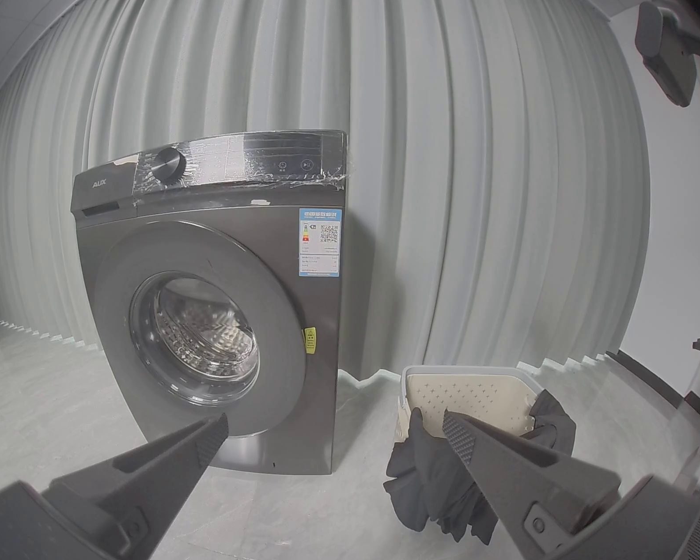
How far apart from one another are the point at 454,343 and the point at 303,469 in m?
0.800

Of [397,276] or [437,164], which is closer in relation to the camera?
[437,164]

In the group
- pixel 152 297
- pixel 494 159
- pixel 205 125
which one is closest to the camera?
pixel 152 297

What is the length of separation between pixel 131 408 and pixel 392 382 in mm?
1024

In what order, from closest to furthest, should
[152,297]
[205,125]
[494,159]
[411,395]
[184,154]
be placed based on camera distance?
[184,154]
[152,297]
[411,395]
[205,125]
[494,159]

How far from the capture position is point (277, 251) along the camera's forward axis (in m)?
0.362

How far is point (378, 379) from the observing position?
1037mm

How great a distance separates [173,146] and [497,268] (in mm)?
1163

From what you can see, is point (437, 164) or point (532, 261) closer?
point (437, 164)

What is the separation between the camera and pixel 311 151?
0.330 metres

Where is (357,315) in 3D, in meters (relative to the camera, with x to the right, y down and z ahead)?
(0.034, 0.148, 0.943)

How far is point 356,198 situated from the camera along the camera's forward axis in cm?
86.6

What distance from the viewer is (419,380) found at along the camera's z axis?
22.39 inches

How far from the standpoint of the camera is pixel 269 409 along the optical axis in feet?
1.288

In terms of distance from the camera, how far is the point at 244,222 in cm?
34.3

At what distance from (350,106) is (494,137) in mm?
626

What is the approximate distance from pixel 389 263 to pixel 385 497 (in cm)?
80.7

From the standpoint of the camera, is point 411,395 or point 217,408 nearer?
point 217,408

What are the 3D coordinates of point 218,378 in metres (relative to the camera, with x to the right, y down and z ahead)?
(-0.314, 0.234, 0.468)

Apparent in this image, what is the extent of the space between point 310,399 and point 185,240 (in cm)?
38.9

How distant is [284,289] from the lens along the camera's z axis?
0.379m

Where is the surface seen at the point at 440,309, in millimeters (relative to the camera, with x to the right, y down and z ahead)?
(409, 127, 1001)

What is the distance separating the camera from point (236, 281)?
33.5 centimetres
